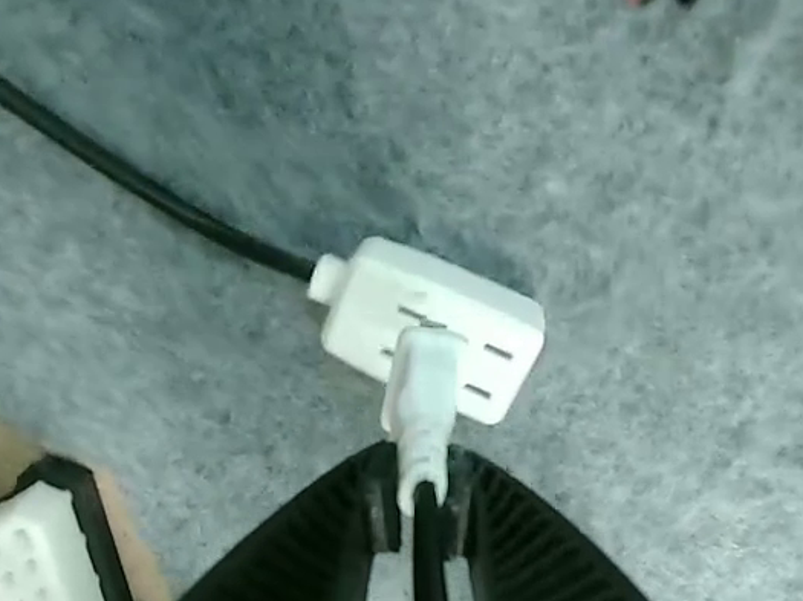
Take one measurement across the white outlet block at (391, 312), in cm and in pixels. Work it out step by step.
True size ≈ 5.7 cm
Edge pixels: (309, 278), (530, 369)
Size in the image = sqrt((530 - 309)^2 + (369 - 278)^2) = 239 px
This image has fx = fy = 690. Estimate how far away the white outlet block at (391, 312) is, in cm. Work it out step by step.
Distance from the camera = focal length * true size / size in the image = 690 * 5.7 / 239 = 16.5 cm
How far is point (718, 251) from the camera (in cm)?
17.2
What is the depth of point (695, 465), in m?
0.198
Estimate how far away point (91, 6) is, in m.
0.150
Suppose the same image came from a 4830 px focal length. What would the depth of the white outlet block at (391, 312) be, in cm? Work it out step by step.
Distance from the camera = focal length * true size / size in the image = 4830 * 5.7 / 239 = 115.2 cm
